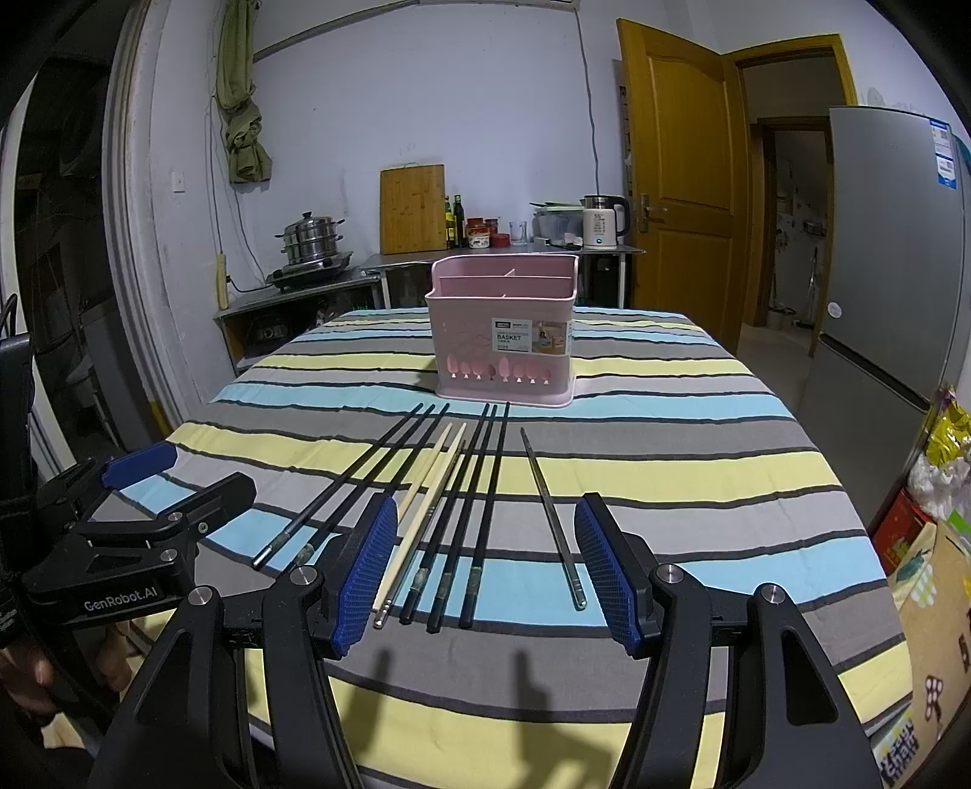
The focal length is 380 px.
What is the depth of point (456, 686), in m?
0.15
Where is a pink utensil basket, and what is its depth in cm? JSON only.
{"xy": [500, 313], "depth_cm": 33.8}
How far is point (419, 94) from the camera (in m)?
1.32
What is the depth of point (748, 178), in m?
1.36
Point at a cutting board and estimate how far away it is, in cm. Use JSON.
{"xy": [412, 193], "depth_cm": 153.5}
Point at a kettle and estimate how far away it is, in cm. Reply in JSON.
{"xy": [601, 231], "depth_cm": 136.4}
